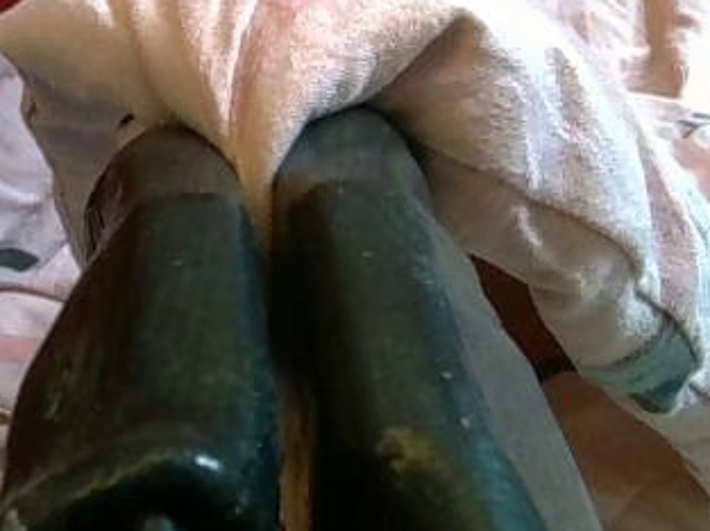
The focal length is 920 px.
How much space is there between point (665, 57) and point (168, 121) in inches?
20.12

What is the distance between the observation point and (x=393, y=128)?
94 millimetres

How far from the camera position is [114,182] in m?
0.078

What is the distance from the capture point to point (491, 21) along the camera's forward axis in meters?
0.093

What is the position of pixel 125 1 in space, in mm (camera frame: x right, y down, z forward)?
(-23, -26, 87)

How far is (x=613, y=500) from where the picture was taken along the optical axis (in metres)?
0.385

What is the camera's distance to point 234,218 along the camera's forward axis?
0.070 meters

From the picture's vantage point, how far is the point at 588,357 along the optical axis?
0.414ft

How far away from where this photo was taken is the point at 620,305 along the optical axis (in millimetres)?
115

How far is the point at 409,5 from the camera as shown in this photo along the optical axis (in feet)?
0.289

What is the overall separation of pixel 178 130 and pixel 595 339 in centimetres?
6.4

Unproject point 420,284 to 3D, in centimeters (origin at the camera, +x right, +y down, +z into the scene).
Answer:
(0.4, 0.1, 6.5)

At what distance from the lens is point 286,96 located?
7.9 centimetres

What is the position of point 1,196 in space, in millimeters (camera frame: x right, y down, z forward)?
(-167, -31, 409)
